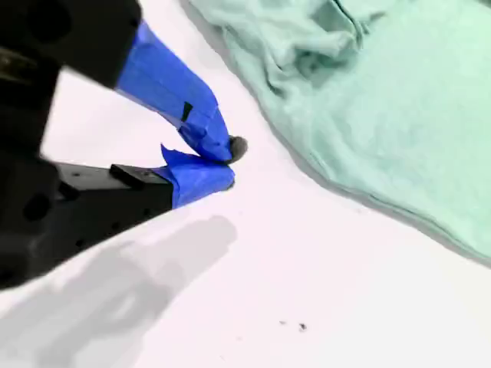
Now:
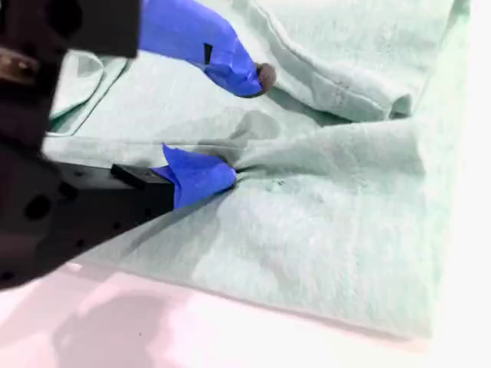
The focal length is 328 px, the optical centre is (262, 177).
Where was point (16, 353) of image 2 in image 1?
[245, 184]
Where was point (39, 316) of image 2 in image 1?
[264, 165]
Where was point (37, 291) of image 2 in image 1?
[260, 150]
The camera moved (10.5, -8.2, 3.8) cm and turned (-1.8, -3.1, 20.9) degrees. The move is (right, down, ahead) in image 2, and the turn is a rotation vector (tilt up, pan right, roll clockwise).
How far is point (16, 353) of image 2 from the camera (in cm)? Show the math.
Same point in image 1: (245, 184)
Lens distortion: too large to triangulate
Depth: about 14.3 cm
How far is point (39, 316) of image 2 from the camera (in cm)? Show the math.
Same point in image 1: (264, 165)
Lens distortion: too large to triangulate
Depth: about 15.0 cm
